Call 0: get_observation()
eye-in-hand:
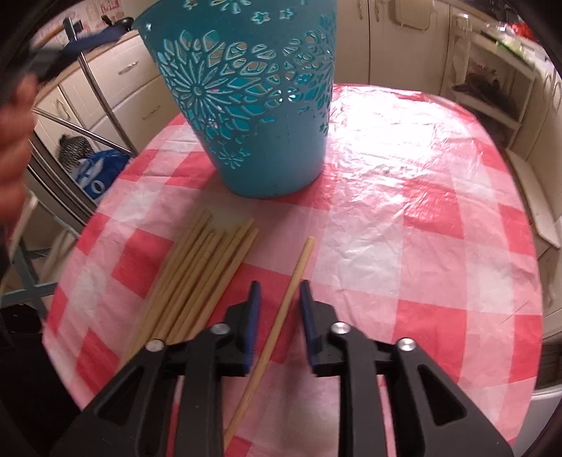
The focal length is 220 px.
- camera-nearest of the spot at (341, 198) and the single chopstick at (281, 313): single chopstick at (281, 313)
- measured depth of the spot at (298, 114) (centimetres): 11.1
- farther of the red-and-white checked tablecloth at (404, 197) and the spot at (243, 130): red-and-white checked tablecloth at (404, 197)
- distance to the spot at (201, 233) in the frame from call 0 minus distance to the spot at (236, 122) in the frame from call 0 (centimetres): 5.8
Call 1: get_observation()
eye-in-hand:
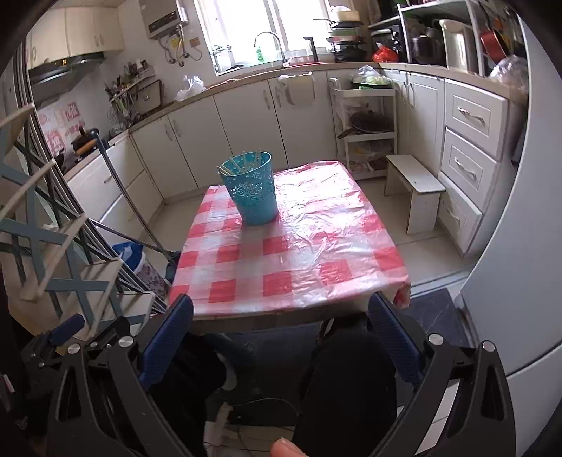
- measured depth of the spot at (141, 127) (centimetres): 123.1
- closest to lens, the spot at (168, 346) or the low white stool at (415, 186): spot at (168, 346)
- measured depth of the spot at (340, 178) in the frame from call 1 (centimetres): 63.1
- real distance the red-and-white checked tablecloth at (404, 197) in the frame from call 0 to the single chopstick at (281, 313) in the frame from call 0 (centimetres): 13.1
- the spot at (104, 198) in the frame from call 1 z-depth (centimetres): 101.3
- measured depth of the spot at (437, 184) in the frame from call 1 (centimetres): 78.9
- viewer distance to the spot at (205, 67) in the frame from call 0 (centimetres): 7.5
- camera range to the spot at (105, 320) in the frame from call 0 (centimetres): 13.0
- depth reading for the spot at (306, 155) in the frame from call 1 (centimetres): 148.9
